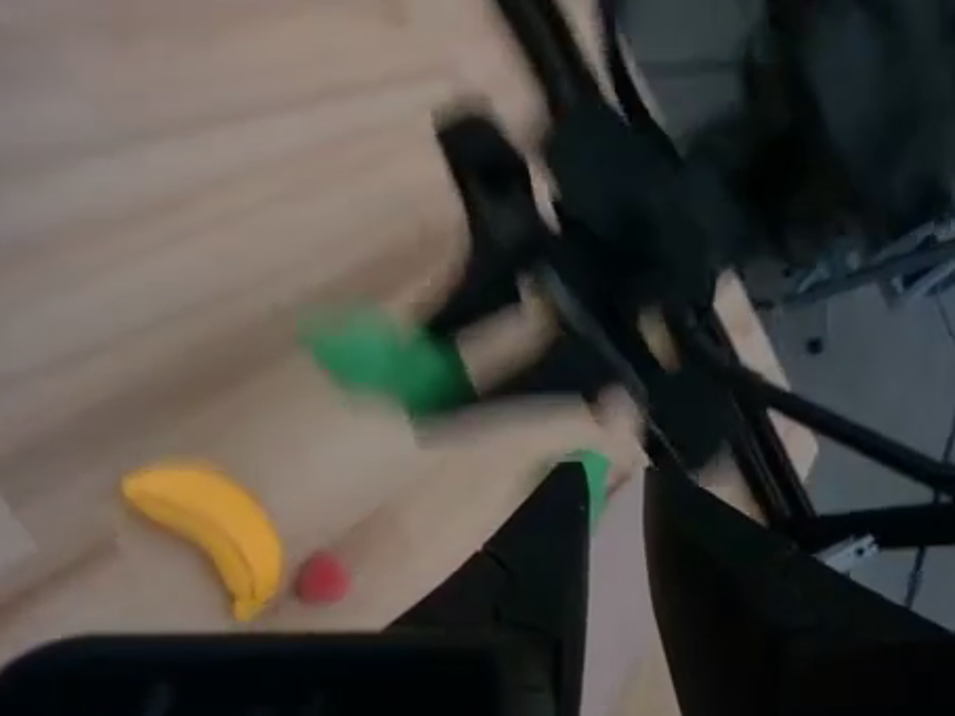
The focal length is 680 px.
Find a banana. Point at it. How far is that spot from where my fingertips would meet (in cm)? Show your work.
Where the fingertips would meet: at (615, 503), depth ≈ 11.0 cm
Banana: at (192, 500), depth ≈ 33.7 cm
Forward = object depth − fingertip depth = 33.7 − 11.0 = 22.7 cm
Right of the fingertips ≈ -19.0 cm
Down from the fingertips ≈ 3.9 cm
Straight-line distance = √(forward² + right² + down²) = √(22.7² + (-19.0)² + 3.9²) = 29.9 cm
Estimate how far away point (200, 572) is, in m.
0.359
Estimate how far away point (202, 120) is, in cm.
41.5
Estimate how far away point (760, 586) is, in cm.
6.6
